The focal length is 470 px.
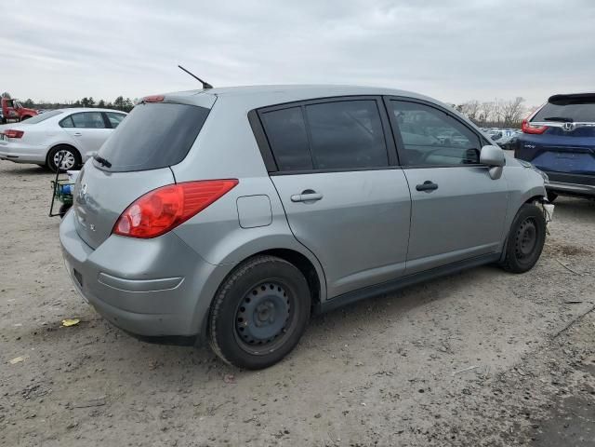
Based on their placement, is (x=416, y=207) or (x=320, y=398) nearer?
(x=320, y=398)

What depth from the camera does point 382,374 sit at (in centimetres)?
282

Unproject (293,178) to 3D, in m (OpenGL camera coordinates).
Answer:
(-0.02, 0.27, -2.79)

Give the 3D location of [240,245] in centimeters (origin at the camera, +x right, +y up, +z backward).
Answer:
(-30, -12, -252)

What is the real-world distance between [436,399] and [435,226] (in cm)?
135

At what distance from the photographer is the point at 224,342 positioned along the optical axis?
8.57 ft

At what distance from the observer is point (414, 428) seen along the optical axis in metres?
2.35

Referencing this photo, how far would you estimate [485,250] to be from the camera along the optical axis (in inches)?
161

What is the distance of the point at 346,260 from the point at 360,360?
634mm

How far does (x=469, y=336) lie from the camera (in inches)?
130

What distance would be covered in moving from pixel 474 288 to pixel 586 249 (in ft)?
7.08

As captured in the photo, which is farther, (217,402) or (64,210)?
(64,210)

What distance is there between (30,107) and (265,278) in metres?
39.9

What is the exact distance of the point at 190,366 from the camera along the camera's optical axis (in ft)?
9.57

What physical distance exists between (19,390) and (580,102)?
7309 millimetres

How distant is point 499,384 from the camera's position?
2732 millimetres

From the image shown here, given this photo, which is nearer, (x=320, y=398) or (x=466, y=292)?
(x=320, y=398)

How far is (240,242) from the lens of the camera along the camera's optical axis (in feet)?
8.26

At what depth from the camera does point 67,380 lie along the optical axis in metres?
2.72

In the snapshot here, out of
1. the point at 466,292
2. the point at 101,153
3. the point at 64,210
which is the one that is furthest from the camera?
the point at 64,210

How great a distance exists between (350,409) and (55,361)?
1813 mm

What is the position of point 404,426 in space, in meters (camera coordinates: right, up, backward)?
(0.54, -1.01, -2.37)

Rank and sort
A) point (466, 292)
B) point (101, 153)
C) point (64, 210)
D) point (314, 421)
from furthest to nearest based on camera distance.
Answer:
point (64, 210) > point (466, 292) > point (101, 153) > point (314, 421)
